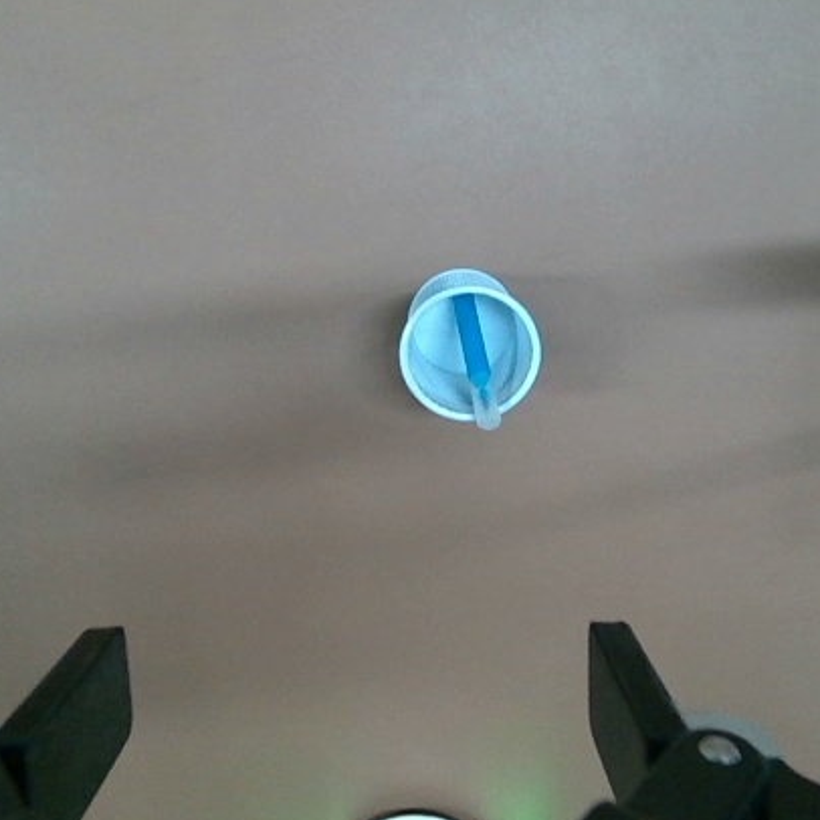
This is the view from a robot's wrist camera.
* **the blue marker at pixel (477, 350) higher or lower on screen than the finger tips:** higher
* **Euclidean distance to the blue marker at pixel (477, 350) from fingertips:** 408 mm
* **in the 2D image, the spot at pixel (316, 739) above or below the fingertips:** below
